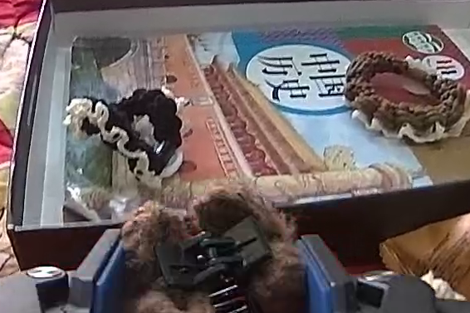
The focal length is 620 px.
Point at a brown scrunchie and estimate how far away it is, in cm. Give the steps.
Position in the image: (451, 100)
Opposite edges: (347, 69), (458, 121)
Apparent size = √((458 - 347)² + (121 - 69)²) = 123 px
Real size ≈ 7.1 cm
Depth = focal length · real size / apparent size = 620 · 7.1 / 123 = 35.8 cm
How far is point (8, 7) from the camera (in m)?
0.467
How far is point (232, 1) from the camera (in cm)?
41.9
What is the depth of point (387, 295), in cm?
9.6
